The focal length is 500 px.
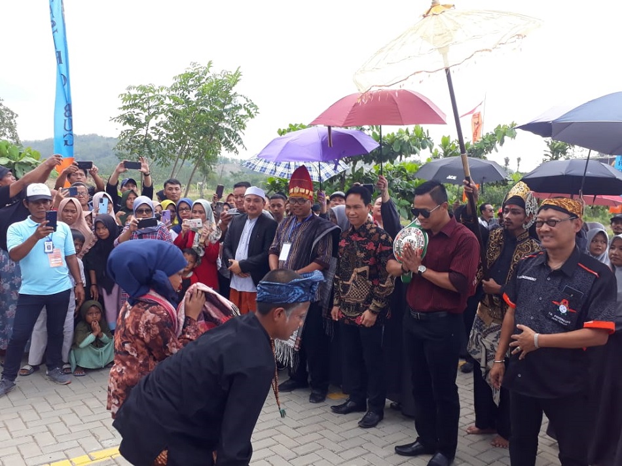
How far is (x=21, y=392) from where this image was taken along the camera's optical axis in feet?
17.3

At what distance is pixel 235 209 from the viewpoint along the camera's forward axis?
6820 millimetres

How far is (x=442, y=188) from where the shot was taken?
12.2 feet

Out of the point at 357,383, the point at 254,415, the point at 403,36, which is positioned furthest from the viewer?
the point at 357,383

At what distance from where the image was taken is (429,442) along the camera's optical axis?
3.97 meters

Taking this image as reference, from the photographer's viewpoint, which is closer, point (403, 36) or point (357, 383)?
point (403, 36)

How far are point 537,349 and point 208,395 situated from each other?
6.25ft

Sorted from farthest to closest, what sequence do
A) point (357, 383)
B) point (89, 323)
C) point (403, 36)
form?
point (89, 323), point (357, 383), point (403, 36)

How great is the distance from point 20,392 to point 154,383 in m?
3.99

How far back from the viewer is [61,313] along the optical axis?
5.59m

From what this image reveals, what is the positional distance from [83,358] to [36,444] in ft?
5.75

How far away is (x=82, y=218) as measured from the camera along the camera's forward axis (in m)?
6.15

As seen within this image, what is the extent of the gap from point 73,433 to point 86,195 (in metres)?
3.54

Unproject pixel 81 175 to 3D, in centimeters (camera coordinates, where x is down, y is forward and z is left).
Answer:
(-85, 750, 342)

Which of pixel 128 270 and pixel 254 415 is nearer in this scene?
pixel 254 415

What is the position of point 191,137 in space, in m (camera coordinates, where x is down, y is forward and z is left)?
(-2.36, 12.48, 2.96)

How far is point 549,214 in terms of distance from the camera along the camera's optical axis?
2875 millimetres

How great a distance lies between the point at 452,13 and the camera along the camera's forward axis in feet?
10.6

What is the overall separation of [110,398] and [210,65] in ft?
36.3

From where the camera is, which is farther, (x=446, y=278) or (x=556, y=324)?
(x=446, y=278)

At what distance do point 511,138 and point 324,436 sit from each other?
963 cm

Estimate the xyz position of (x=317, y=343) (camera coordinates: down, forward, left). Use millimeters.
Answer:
(1156, 5242, -65)

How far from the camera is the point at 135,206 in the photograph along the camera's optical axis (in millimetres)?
6141
